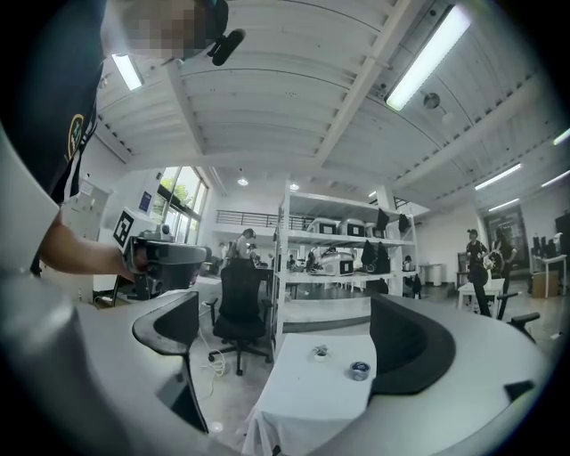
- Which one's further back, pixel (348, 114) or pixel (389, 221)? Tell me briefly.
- Pixel (389, 221), I'd say.
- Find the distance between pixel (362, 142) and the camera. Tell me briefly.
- It's about 6 feet away.
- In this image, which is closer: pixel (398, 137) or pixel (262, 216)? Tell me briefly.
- Pixel (398, 137) is in front.
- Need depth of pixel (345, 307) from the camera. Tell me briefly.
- About 5 feet.
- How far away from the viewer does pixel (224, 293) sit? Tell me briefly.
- About 5 feet from the camera.
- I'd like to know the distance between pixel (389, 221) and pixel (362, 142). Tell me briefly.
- Approximately 4 feet.
